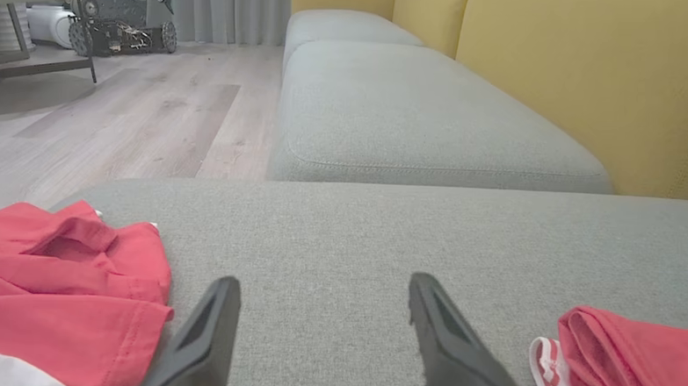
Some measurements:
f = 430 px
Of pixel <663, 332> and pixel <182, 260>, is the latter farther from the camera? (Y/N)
Y
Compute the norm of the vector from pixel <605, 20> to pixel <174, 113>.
63.6 inches
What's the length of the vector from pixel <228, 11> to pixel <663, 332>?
151.6 inches
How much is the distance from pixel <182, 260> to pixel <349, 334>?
5.9 inches
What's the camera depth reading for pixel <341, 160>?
26.0 inches
